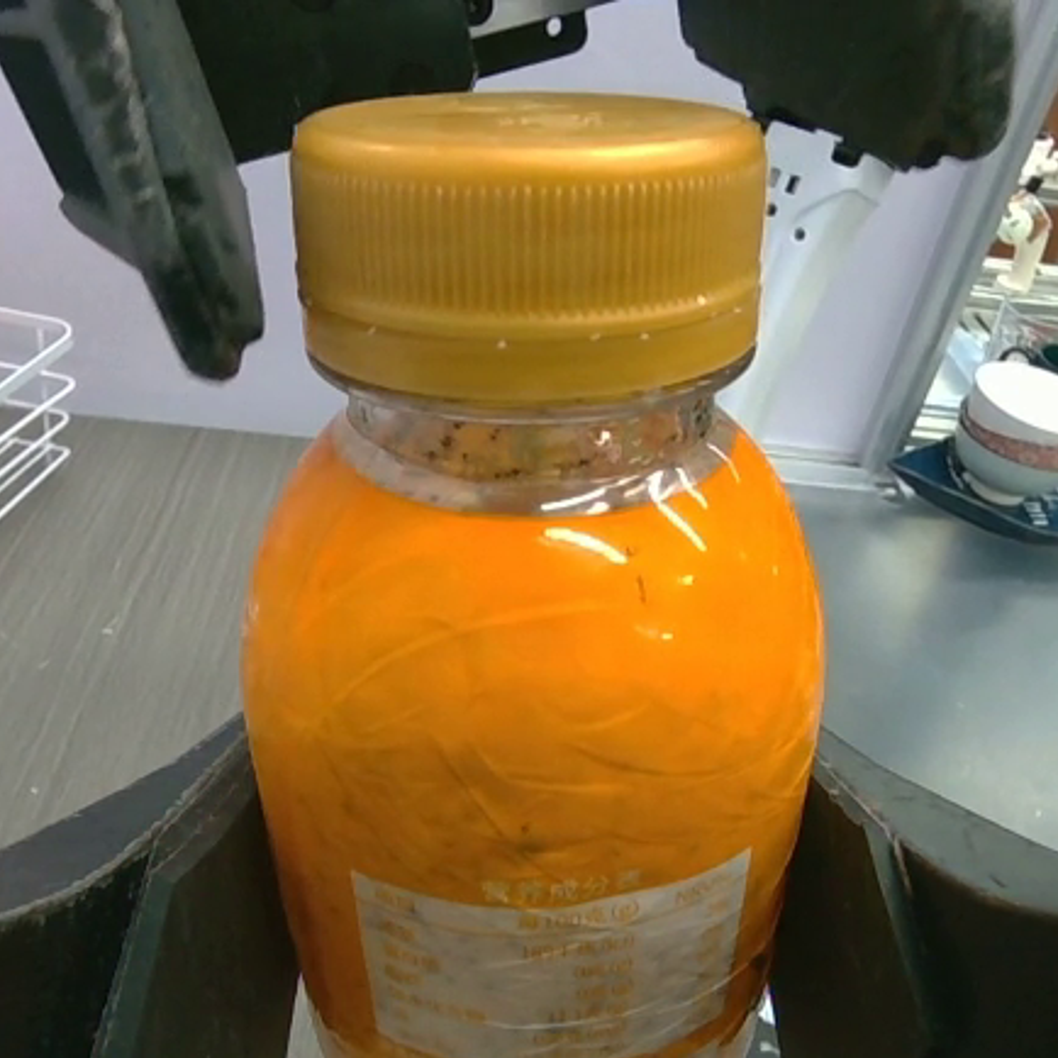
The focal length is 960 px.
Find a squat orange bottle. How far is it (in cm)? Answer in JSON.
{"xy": [532, 656], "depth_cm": 7.9}
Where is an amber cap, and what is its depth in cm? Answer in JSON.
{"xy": [505, 244], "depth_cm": 6.7}
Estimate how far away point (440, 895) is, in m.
0.089
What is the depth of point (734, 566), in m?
0.087
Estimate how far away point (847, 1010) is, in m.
0.093
